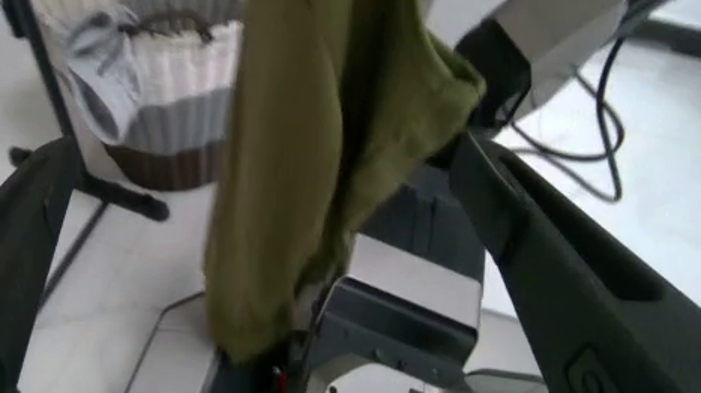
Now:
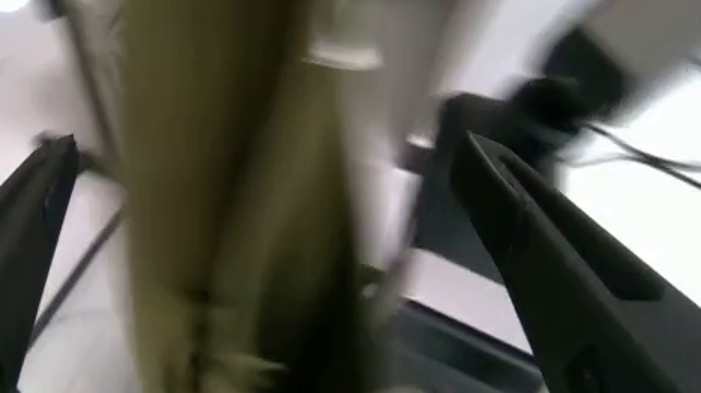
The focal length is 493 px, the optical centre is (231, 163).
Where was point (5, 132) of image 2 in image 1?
out of view
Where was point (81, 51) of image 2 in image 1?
[51, 67]
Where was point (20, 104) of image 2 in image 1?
out of view
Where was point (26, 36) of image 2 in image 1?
out of view
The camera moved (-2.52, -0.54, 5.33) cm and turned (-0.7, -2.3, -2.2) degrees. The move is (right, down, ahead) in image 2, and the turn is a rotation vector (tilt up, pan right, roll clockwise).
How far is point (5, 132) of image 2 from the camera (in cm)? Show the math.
Match in image 1: out of view, so can't triangulate
Depth by eye ≈ 111.0 cm
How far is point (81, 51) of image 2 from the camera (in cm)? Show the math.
Match in image 1: (51, 67)
Lens distortion: small
With the camera's turn undone = (51, 67) rotated by (0.7, 2.3, 2.2) degrees = (77, 56)
Parallax in y = 56 - 51 = 5 px, too small to triangulate
Depth by eye ≈ 75.5 cm
